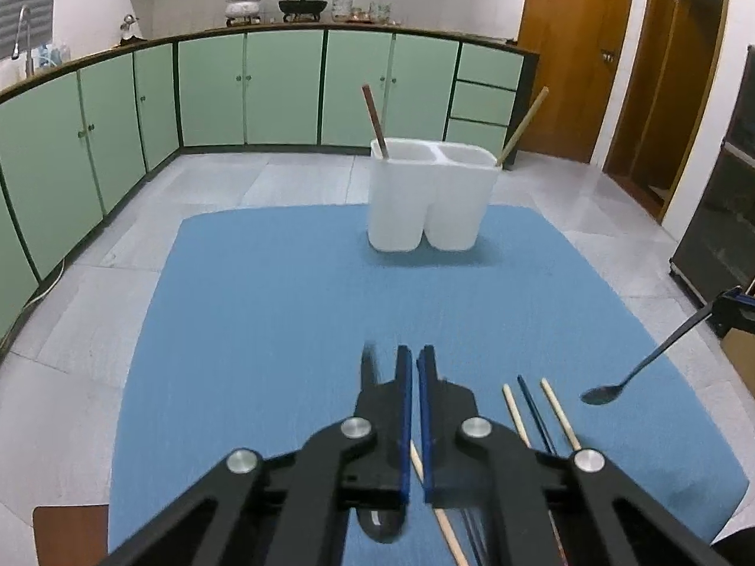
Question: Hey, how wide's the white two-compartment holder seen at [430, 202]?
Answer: approximately 14.5 cm

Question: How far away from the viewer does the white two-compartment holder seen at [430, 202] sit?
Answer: approximately 42.2 cm

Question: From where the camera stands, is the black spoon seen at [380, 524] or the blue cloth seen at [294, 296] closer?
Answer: the black spoon

